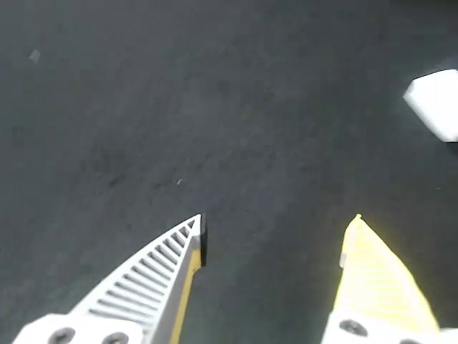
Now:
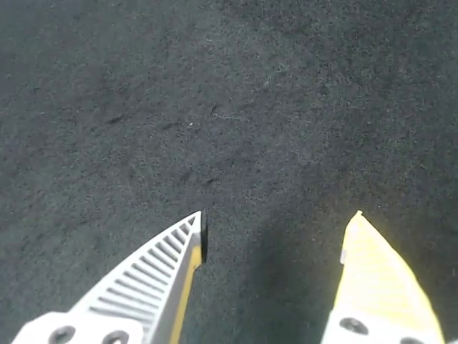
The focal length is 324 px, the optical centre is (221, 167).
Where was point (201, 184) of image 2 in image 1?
hidden
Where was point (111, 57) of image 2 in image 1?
[109, 129]
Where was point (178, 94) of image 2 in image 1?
[167, 156]
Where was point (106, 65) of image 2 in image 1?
[105, 135]
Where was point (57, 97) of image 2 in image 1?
[64, 165]
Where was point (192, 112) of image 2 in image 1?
[180, 171]
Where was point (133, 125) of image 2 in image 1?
[129, 185]
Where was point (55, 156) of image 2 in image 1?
[62, 216]
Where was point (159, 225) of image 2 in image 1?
hidden
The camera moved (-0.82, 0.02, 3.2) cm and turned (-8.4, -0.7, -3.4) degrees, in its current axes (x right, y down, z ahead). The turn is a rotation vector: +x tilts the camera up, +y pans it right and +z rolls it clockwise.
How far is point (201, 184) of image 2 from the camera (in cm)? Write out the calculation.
Same point in image 1: hidden, so can't triangulate
Estimated depth ≈ 18.2 cm
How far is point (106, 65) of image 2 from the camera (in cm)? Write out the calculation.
Same point in image 1: (105, 135)
Lens distortion: small
Without the rotation = (105, 135) rotated by (8.4, 0.7, 3.4) degrees = (110, 79)
Parallax in y = 79 - 65 = 14 px
Pixels from centre = 79 - 167 = -88 px
Depth = (focal length * move down - pixels from centre * move ahead) / parallax = (324 * 0.02 - (-88) * 3.2) / 14 = (6.48 - (-281.6)) / 14 = 288.08 / 14 = 20.6 cm
